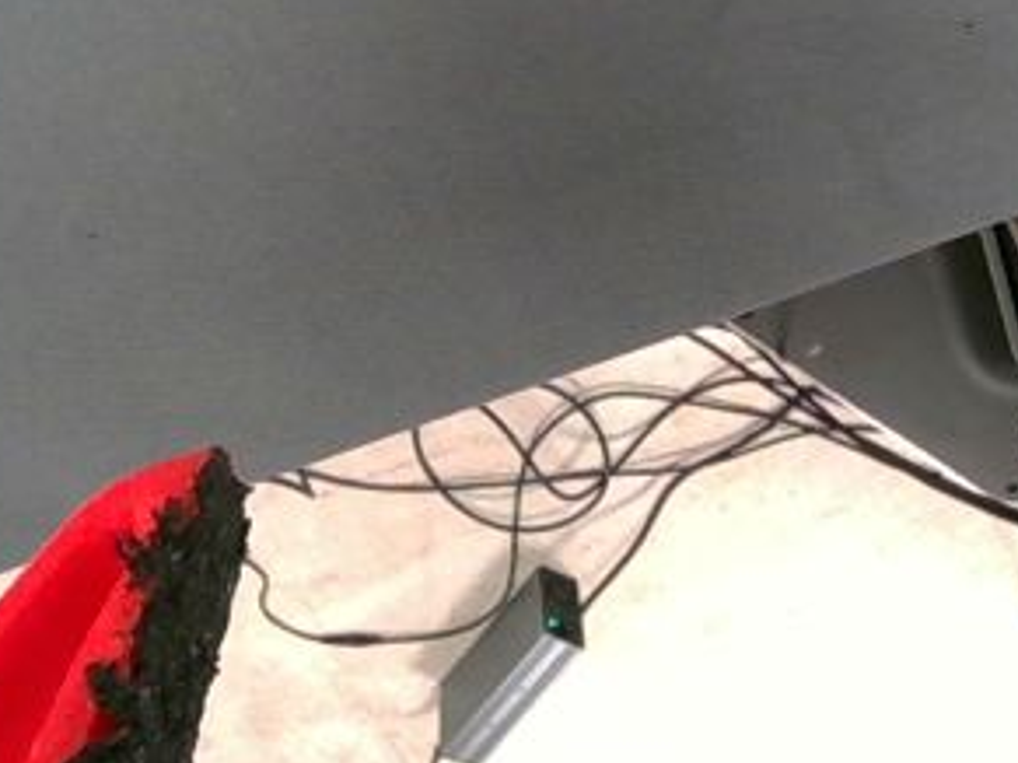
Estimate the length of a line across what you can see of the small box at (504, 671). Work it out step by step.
Physical size ≈ 21.0 cm
Opposite edges: (439, 750), (576, 586)
Apparent size = √((576 − 439)² + (750 − 586)²) = 214 px
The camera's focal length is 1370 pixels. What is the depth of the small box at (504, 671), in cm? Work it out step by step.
Distance from the camera = focal length × physical size / apparent size = 1370 × 21.0 / 214 = 134.4 cm
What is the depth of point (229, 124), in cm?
22.7
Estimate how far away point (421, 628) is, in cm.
128.0
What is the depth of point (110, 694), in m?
0.074
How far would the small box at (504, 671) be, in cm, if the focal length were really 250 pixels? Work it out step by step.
Distance from the camera = focal length × physical size / apparent size = 250 × 21.0 / 214 = 24.5 cm
